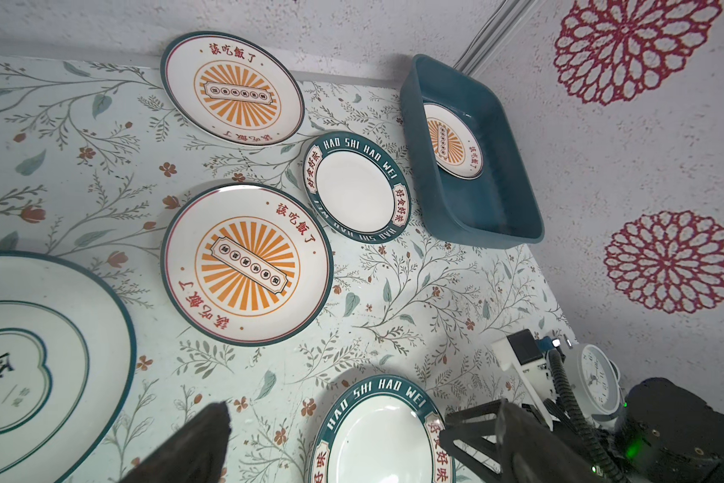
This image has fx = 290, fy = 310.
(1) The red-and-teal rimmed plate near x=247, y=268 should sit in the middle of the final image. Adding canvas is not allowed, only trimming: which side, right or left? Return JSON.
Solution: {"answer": "right"}
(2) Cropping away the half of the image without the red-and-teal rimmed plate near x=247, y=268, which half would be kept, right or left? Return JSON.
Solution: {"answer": "left"}
